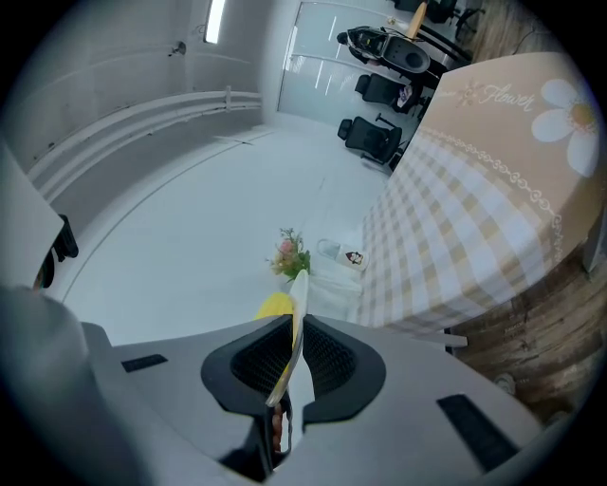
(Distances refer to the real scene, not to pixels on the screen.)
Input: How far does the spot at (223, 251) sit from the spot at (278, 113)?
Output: approx. 2405 mm
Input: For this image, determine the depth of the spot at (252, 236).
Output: approx. 652 mm
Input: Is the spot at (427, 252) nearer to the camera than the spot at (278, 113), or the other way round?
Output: the spot at (427, 252)
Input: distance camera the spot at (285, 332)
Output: approx. 94 mm
